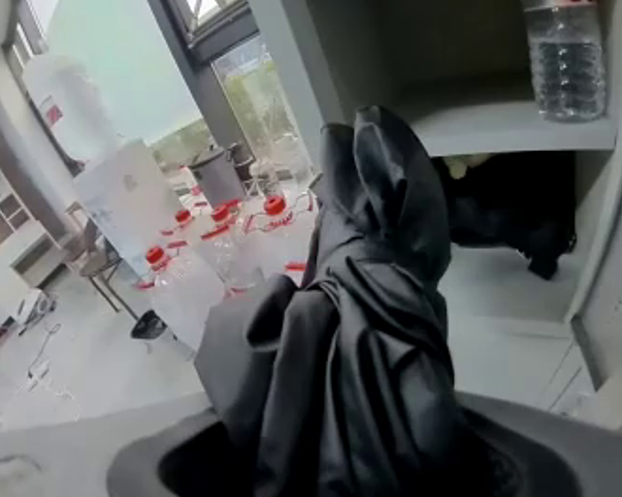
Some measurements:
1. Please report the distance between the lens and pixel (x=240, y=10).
33.0 inches.
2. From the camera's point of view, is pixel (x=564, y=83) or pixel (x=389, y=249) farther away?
Pixel (x=564, y=83).
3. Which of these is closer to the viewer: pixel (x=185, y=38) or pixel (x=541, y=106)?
Pixel (x=541, y=106).
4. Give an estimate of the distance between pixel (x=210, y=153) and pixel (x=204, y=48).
18.1 inches.
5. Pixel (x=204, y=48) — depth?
40.6 inches.
